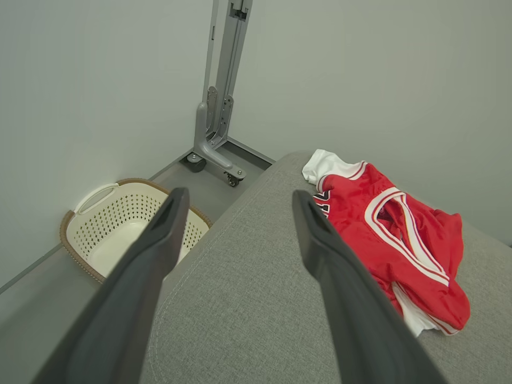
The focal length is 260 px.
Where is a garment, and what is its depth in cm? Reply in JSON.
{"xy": [402, 240], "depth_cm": 32.8}
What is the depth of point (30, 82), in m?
0.356
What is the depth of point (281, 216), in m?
0.376
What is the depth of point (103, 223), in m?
0.616
